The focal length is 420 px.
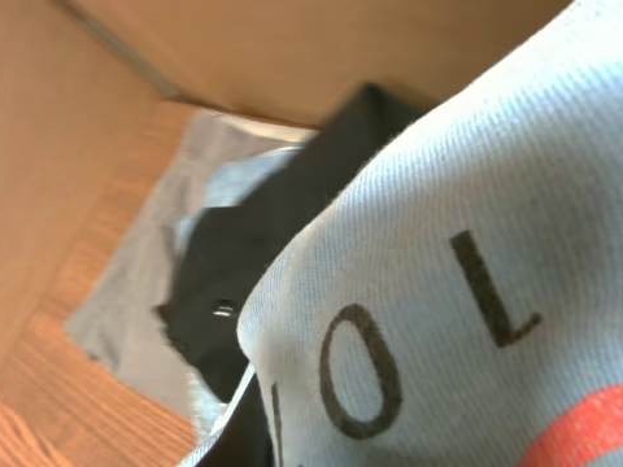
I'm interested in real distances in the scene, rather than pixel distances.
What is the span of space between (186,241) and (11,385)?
278 mm

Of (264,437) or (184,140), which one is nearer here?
(264,437)

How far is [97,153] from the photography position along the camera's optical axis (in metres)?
0.465

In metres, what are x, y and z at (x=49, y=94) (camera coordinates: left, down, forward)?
(0.258, -0.138, 0.410)

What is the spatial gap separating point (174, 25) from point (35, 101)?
17.6cm

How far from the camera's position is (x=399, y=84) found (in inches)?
11.24

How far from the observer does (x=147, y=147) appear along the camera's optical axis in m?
0.488

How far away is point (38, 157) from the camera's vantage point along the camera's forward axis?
1.372ft

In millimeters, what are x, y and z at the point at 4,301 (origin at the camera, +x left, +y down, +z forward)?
(321, 71, 433)

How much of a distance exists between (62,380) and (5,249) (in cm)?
14.5

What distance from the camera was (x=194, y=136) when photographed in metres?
0.407

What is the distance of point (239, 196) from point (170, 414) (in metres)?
0.195

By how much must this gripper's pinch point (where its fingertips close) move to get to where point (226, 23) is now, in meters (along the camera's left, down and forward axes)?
(0.059, -0.185, 0.207)

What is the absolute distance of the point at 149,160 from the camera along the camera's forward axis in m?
0.478

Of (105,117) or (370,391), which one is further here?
(105,117)

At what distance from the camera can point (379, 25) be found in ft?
0.789

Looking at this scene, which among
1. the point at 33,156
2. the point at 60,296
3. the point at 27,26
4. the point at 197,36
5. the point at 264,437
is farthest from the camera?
the point at 60,296

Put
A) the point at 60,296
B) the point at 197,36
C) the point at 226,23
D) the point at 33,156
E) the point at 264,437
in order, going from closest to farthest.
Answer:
1. the point at 264,437
2. the point at 226,23
3. the point at 197,36
4. the point at 33,156
5. the point at 60,296

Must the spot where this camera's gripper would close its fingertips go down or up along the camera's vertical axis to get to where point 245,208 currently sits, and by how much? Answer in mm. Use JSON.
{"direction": "up", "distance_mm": 54}

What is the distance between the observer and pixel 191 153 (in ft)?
1.303

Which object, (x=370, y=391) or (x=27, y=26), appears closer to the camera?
(x=370, y=391)

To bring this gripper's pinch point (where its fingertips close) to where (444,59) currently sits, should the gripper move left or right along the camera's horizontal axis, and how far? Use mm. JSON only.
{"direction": "right", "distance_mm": 79}

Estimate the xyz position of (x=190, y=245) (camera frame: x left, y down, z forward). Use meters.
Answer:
(0.098, 0.010, 0.341)

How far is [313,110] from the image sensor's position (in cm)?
37.2

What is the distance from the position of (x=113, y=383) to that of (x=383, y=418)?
39.7cm

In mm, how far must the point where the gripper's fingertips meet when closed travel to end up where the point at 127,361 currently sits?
310

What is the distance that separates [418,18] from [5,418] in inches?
20.33
